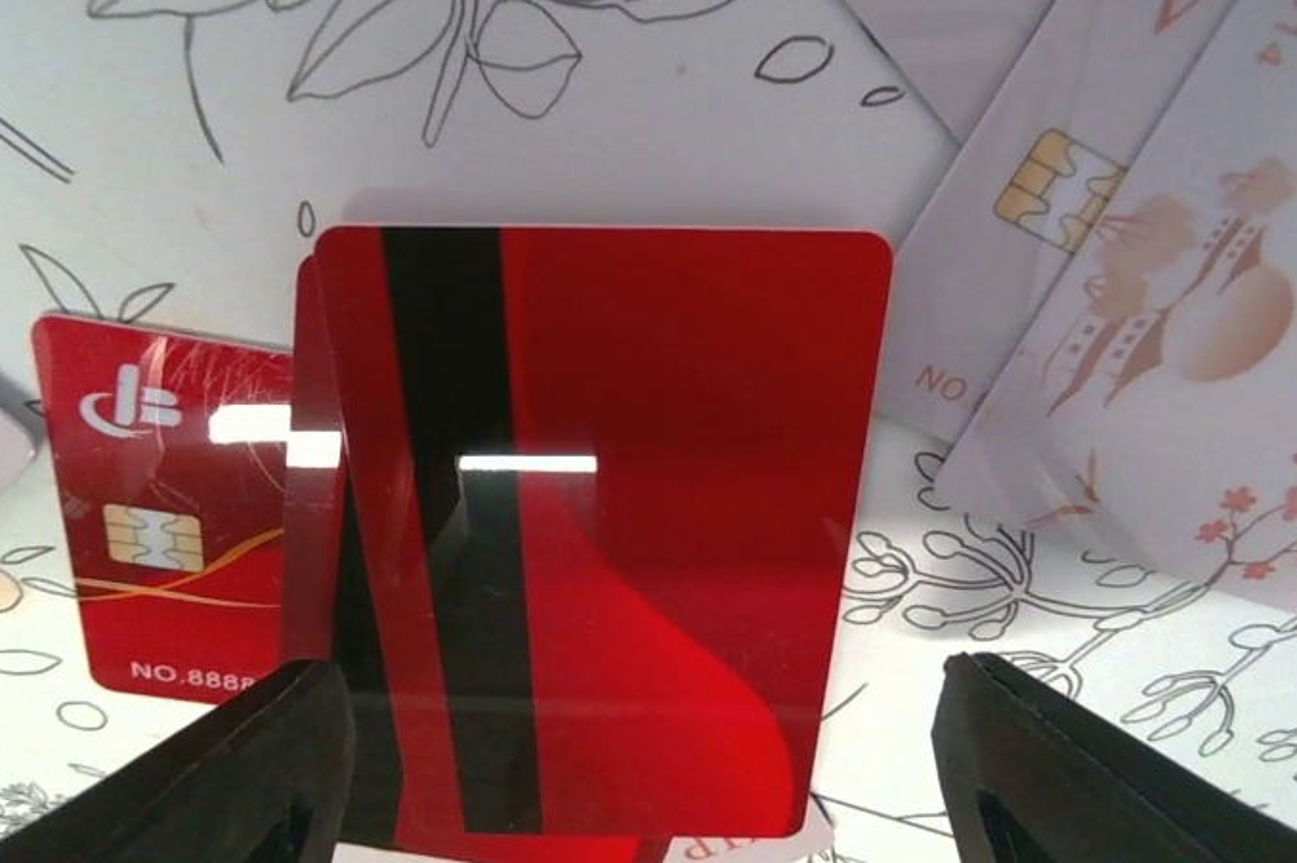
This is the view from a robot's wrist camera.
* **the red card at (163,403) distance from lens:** 3.5 inches
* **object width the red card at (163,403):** 1.0 inches
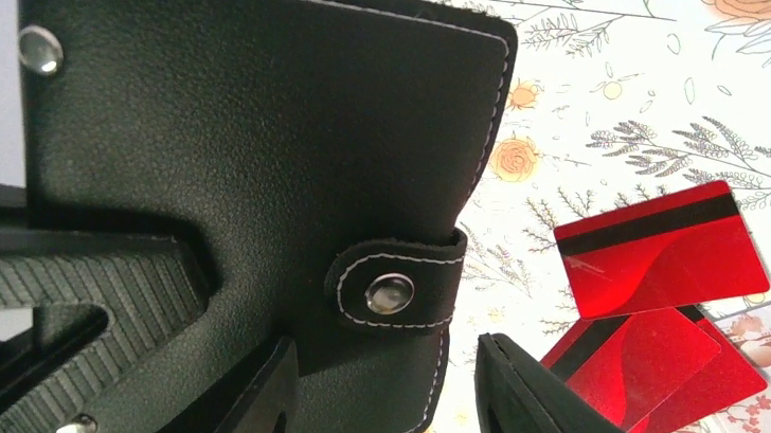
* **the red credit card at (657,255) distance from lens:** 9.0 inches
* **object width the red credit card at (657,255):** 2.1 inches
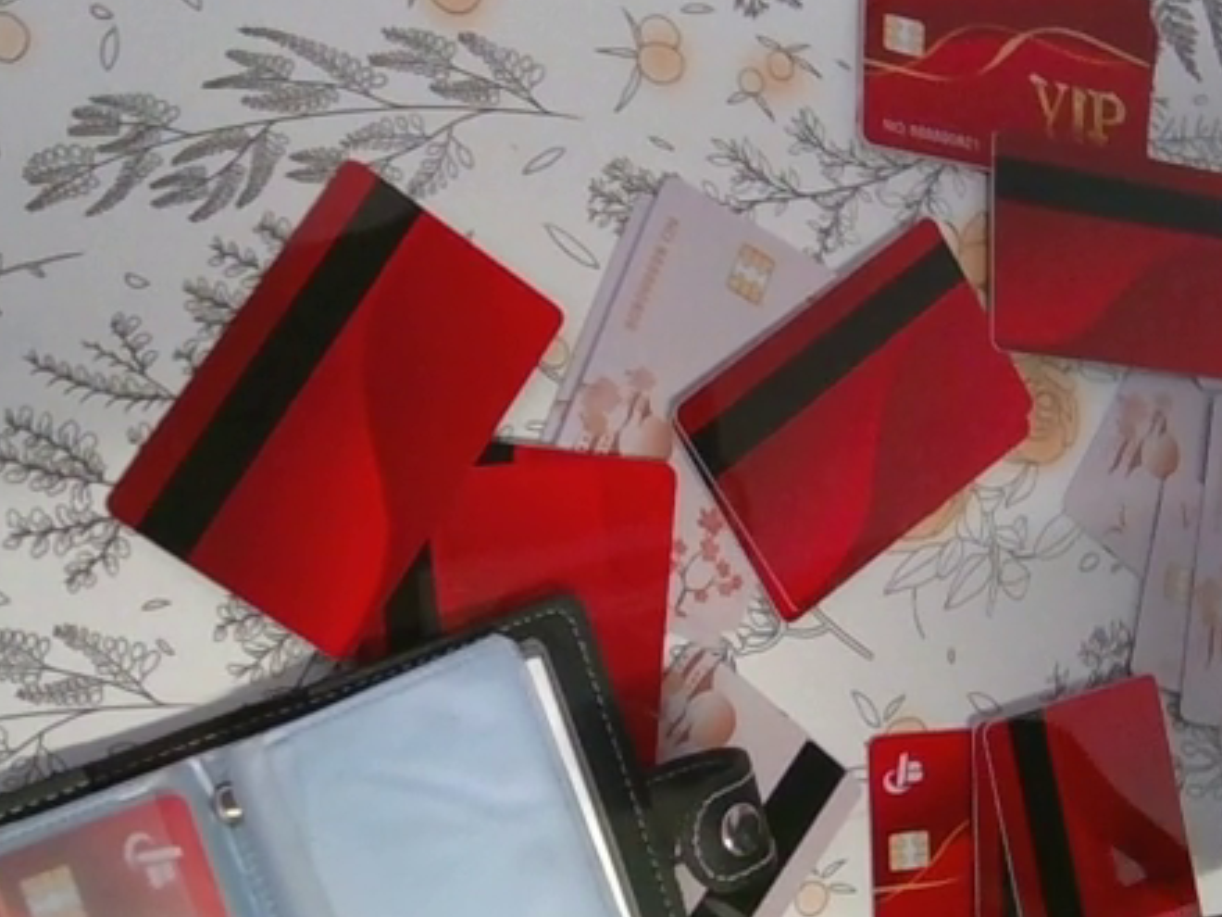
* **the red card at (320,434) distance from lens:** 9.2 inches
